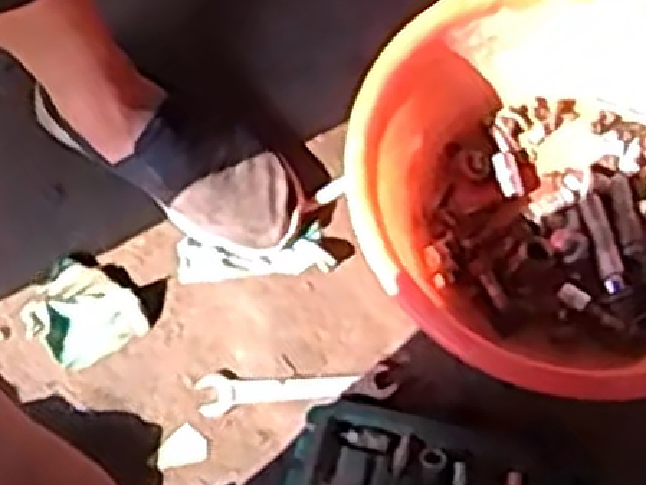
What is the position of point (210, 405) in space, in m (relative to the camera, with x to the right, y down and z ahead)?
(-0.092, 0.133, 0.928)

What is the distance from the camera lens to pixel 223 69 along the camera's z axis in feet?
3.394

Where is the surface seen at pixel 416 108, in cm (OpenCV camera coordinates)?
(8.2, -11.7, 96.6)

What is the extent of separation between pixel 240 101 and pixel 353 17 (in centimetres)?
15.7

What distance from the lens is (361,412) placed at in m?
0.886

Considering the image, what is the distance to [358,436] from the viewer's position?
2.877 feet

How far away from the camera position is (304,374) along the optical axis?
0.920m

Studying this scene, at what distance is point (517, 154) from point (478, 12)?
0.136 metres

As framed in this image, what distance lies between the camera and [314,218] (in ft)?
3.196

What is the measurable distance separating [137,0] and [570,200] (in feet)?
1.539

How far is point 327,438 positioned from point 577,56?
399mm

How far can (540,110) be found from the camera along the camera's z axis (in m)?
1.001

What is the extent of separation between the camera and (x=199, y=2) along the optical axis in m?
1.108

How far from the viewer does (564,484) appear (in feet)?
2.786

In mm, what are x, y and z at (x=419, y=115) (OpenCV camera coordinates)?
(85, -111, 971)

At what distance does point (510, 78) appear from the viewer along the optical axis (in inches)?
39.28

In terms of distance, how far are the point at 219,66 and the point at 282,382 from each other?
30.7 cm

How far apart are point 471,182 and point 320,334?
0.188 m

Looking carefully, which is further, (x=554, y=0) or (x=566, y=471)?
(x=554, y=0)
